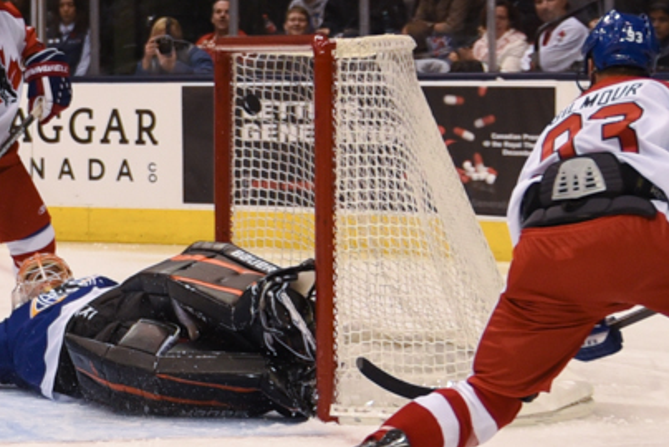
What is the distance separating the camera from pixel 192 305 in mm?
6713

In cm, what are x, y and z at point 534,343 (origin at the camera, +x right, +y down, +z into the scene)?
(36, 21, 512)

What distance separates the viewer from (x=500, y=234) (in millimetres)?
13186

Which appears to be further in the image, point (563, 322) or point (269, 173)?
point (269, 173)

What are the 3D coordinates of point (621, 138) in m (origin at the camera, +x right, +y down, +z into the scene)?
(0.51, -0.15, 5.09)

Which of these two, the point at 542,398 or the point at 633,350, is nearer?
the point at 542,398

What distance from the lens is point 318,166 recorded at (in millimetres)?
6754

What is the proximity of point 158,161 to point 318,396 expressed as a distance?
25.2 feet

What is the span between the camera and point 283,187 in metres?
8.62

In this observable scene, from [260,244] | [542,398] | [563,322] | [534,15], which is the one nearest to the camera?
[563,322]

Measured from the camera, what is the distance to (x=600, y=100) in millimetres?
5266

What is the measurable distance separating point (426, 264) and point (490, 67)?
6788 millimetres

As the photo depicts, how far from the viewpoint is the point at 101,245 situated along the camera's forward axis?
14304 mm

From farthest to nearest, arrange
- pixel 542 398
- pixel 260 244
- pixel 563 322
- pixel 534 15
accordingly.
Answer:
pixel 534 15 → pixel 260 244 → pixel 542 398 → pixel 563 322

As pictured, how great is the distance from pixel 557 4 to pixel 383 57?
6661 mm

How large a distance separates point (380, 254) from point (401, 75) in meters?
0.44

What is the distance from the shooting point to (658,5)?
12.8m

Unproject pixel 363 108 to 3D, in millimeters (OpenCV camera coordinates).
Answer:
(71, -282, 7008)

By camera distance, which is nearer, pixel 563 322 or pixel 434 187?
pixel 563 322

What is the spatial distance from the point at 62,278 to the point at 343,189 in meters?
1.26

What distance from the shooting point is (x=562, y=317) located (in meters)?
5.12

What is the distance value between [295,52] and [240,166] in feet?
3.98

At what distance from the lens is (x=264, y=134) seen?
8733 millimetres
